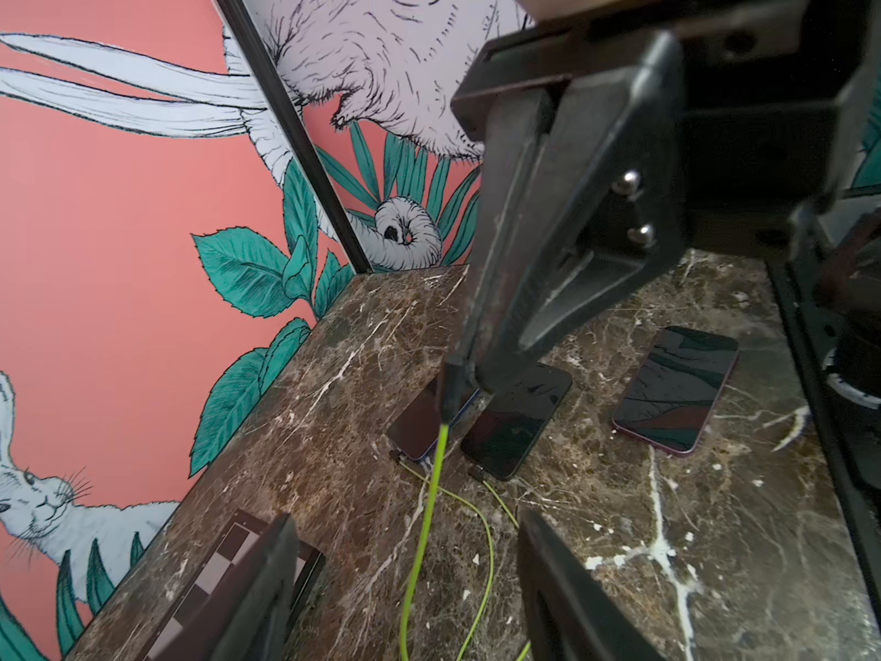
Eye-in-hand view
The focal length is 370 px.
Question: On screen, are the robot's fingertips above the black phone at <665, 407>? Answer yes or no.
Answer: no

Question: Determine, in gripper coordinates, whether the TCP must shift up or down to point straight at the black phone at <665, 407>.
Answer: down

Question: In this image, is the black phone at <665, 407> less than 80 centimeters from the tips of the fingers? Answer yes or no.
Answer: yes

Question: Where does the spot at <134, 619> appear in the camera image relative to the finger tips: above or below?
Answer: below

